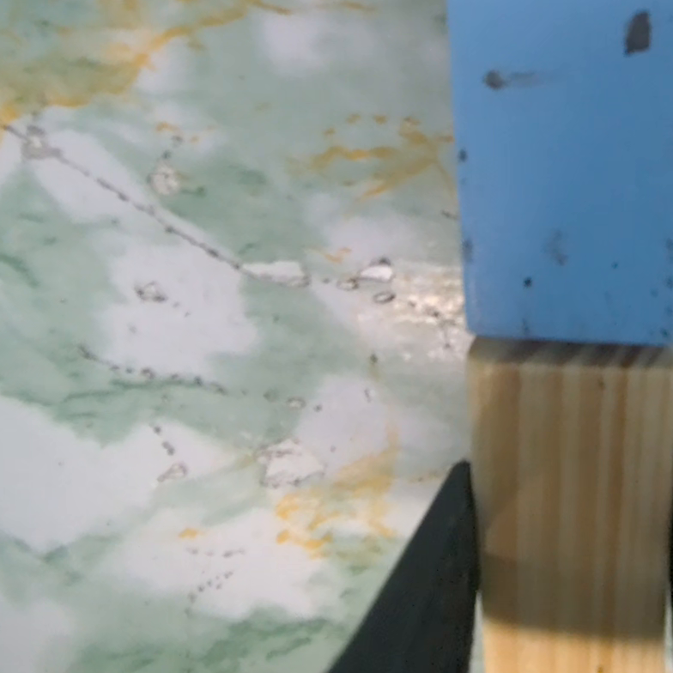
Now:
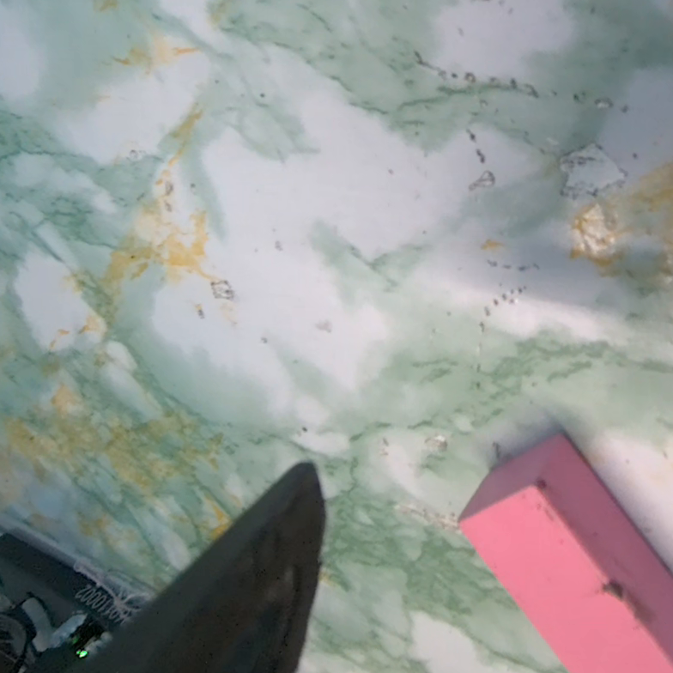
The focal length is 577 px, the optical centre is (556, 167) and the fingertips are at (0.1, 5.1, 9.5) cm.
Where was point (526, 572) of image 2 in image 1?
out of view
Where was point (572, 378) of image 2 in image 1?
[293, 654]
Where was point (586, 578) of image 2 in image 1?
out of view
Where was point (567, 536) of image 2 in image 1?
out of view
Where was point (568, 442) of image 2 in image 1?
out of view
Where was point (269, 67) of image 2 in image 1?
out of view
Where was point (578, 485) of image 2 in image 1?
out of view
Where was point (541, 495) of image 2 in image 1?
out of view
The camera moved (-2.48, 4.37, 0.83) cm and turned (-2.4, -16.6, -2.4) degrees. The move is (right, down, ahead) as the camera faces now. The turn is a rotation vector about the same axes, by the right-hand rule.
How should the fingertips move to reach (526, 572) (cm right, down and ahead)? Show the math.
In image 1: out of view, so can't triangulate
Estimated depth ≈ 12.5 cm
Right of the camera ≈ -0.7 cm
Down from the camera ≈ 8.2 cm
From the fingertips = (right, down, depth) − fingertips = (-0.7, 8.2, 12.5) − (0.1, 5.1, 9.5) = (-0.8, 3.1, 3.0) cm
Would the fingertips close on that exact spot? no
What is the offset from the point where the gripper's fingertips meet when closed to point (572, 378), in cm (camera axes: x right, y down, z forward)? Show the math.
In image 1: (293, 654)
Lens distortion: small
With the camera's turn undone = (293, 654) rotated by (2.4, 16.6, 2.4) degrees = (464, 569)
Disparity in y = 569 − 378 = 191 px
Pixels from centre = 569 − 167 = 402 px
Depth = (focal length × move down − pixels from centre × move ahead) / disparity = (577 × 4.37 − 402 × 0.83) / 191 = (2521.49 − 333.66) / 191 = 2187.83 / 191 = 11.5 cm
Right of the camera ≈ 0.3 cm
Down from the camera ≈ 4.0 cm
From the fingertips = (right, down, depth) − fingertips = (0.3, 4.0, 11.5) − (0.1, 5.1, 9.5) = (0.2, -1.1, 2.0) cm
Would the fingertips close on that exact spot? no
